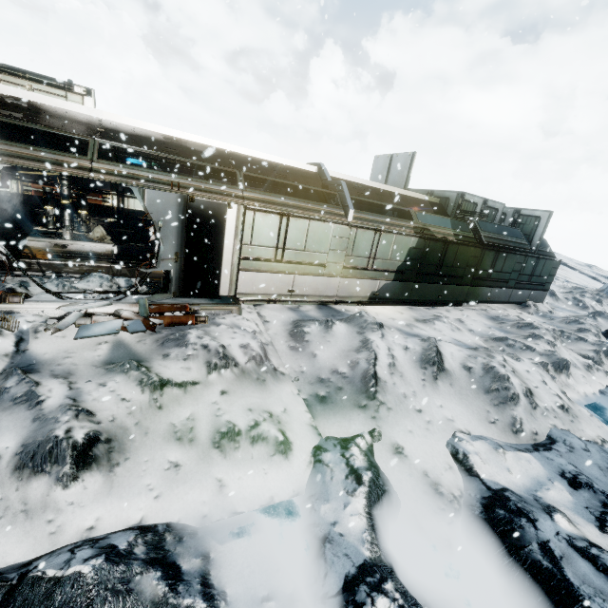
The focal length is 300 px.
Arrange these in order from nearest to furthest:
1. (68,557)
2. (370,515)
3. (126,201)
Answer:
(68,557) → (370,515) → (126,201)

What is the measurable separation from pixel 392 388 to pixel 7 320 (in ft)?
26.1

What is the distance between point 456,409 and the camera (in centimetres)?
709

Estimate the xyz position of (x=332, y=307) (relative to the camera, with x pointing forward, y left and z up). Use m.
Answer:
(10.78, -1.03, -0.12)

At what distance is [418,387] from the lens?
732 centimetres

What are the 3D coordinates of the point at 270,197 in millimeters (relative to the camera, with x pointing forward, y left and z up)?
(9203, 1021, 3235)

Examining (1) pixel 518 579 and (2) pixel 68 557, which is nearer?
(2) pixel 68 557

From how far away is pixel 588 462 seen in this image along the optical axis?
633cm

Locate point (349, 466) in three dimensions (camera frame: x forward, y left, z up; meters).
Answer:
(5.00, -0.74, -2.68)

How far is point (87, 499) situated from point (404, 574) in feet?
13.7

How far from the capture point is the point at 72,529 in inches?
141

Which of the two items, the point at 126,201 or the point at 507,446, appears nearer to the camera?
the point at 507,446

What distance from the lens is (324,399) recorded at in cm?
654

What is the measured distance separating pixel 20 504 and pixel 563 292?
3119 centimetres

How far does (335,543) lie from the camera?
3.96m

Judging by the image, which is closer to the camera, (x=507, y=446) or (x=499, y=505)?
(x=499, y=505)

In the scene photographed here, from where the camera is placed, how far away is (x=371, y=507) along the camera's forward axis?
4559 millimetres

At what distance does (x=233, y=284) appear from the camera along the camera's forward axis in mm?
9195

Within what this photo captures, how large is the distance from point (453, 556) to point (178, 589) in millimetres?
3697

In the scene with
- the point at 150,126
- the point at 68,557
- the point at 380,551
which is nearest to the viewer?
the point at 68,557

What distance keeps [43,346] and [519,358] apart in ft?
39.4

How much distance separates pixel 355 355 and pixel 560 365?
749 centimetres

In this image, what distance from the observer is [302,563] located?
393cm
